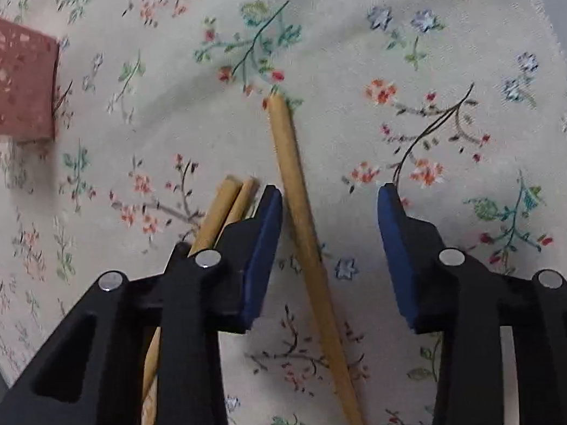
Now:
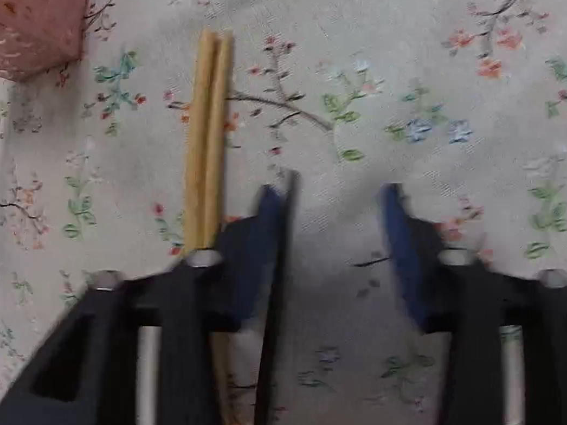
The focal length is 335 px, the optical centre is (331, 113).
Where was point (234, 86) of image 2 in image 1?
[154, 196]
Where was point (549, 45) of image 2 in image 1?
[479, 180]
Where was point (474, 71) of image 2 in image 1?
[369, 210]
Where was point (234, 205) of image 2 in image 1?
hidden
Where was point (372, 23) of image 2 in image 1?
[266, 150]
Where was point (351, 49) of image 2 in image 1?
[244, 178]
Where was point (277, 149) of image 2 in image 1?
hidden
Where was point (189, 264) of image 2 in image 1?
on the gripper
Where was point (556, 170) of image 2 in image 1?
hidden
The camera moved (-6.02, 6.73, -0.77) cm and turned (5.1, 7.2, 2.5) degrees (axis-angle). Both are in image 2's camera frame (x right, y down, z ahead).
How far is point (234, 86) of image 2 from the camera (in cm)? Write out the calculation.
Match in image 1: (154, 196)
Lens distortion: too large to triangulate
Estimated depth ≈ 13.2 cm
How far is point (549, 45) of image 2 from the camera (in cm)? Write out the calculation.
Match in image 1: (479, 180)
Lens distortion: too large to triangulate
Estimated depth ≈ 13.5 cm
